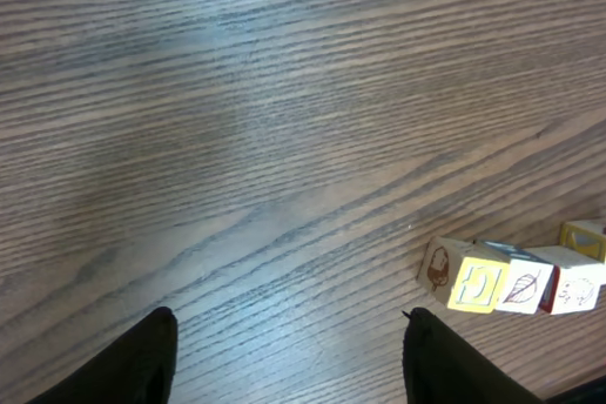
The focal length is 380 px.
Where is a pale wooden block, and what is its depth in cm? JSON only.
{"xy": [572, 290], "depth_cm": 21.4}
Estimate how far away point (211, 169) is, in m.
0.184
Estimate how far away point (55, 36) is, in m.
0.157
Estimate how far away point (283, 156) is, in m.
0.191
